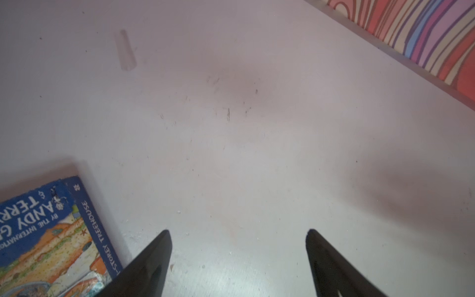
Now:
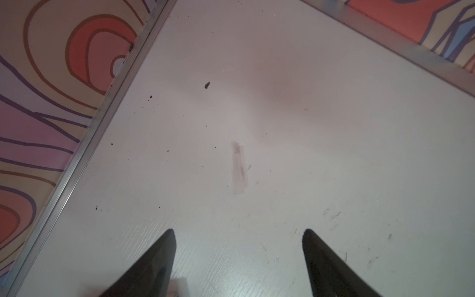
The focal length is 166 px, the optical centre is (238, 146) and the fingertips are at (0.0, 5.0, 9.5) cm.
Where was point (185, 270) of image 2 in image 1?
[85, 156]
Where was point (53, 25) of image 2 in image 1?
out of view
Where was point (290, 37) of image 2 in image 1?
out of view
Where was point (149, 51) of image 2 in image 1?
out of view
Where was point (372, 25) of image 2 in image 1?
out of view
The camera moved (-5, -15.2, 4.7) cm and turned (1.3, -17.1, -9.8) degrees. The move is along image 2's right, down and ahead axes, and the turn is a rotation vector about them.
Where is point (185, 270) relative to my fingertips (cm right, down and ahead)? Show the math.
In image 1: (85, 156)
Lens distortion: small
With the camera's turn undone = (85, 156) rotated by (-1.3, 17.1, 9.8) degrees = (159, 140)
Disparity in y = 140 - 270 = -130 px
Pixels from centre = 140 - 146 = -6 px
Depth = (focal length * move down - pixels from centre * move ahead) / disparity = (166 * (-15.2) - (-6) * 4.7) / (-130) = (-2523.2 - (-28.2)) / (-130) = -2495 / (-130) = 19.2 cm
Right of the camera ~ -6.1 cm
Down from the camera ~ 13.5 cm
From the fingertips = (right, down, depth) - fingertips = (-6.1, 13.5, 19.2) - (0.0, 5.0, 9.5) = (-6.1, 8.5, 9.7) cm
Is that point where the fingertips would close? no
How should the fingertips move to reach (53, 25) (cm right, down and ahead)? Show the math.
In image 1: out of view, so can't triangulate
Estimated depth ~ 16.2 cm
Right of the camera ~ -18.1 cm
Down from the camera ~ -11.0 cm
From the fingertips = (right, down, depth) - fingertips = (-18.1, -11.0, 16.2) - (0.0, 5.0, 9.5) = (-18.1, -16.0, 6.7) cm
Is that point where the fingertips would close? no
